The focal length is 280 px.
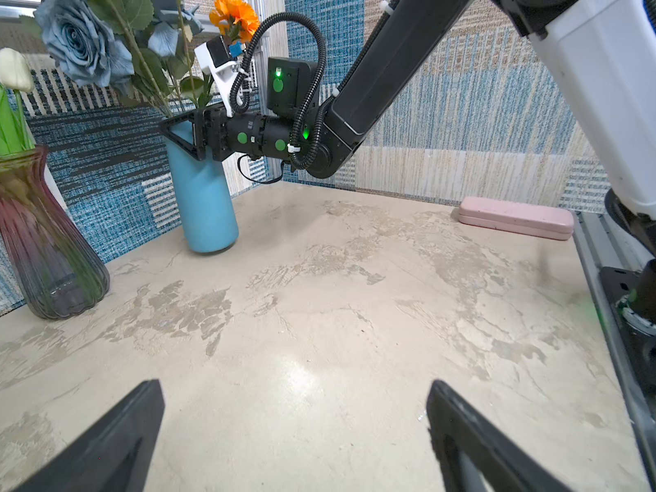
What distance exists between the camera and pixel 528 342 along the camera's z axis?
341 millimetres

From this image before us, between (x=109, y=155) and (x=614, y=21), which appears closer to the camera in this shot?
(x=614, y=21)

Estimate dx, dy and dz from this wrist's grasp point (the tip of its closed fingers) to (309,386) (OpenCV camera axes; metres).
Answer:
(-0.008, 0.087, 0.194)

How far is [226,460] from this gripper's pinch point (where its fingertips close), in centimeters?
19.7

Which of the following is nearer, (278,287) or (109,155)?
(278,287)

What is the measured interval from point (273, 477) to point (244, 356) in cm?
12.1

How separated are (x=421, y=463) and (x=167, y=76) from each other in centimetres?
55.6

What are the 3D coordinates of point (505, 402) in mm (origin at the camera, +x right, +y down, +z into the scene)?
(160, 134, 282)

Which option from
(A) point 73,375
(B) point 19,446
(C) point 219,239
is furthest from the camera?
(C) point 219,239

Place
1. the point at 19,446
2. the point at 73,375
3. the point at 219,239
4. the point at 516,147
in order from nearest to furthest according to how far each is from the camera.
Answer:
the point at 19,446, the point at 73,375, the point at 219,239, the point at 516,147

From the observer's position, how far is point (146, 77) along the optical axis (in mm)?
352

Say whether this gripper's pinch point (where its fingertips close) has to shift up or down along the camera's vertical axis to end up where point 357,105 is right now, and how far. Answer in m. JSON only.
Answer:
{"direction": "up", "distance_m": 0.208}

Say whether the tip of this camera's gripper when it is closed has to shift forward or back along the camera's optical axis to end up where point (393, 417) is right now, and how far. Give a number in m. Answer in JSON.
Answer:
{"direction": "forward", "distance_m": 0.171}

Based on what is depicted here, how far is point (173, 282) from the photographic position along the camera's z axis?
0.431 metres

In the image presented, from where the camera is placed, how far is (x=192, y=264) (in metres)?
0.476

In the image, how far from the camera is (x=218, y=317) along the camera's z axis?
0.367 m

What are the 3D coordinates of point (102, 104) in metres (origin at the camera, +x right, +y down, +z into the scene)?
(-0.424, -0.250, 0.459)

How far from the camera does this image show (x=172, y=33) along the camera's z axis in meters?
0.340

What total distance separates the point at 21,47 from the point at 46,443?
0.513 metres

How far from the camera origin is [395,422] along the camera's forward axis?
0.861 feet

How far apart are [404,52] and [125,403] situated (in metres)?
0.355

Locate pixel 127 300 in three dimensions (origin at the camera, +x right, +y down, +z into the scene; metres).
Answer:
(-0.313, 0.080, 0.393)

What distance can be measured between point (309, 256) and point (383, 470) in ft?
1.009

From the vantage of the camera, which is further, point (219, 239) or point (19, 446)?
point (219, 239)

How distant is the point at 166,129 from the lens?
388 millimetres

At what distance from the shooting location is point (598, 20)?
0.245m

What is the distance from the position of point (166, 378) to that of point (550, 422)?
1.211 ft
